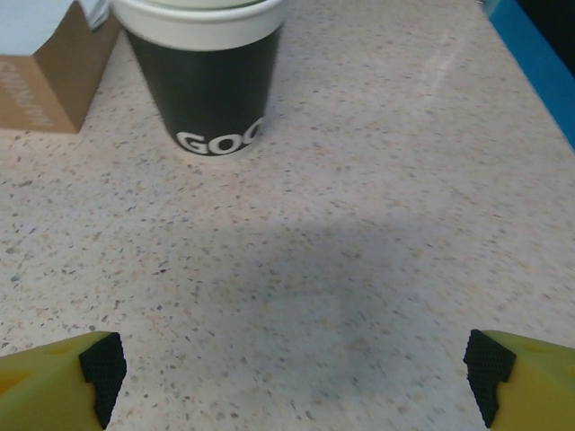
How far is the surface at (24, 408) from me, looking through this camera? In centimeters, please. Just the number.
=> 6.2
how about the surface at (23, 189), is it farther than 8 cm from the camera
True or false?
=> true
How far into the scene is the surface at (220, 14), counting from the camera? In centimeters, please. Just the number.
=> 13.5
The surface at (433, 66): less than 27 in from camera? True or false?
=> true
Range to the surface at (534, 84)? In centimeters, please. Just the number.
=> 33.7
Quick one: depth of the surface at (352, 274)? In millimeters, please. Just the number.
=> 205
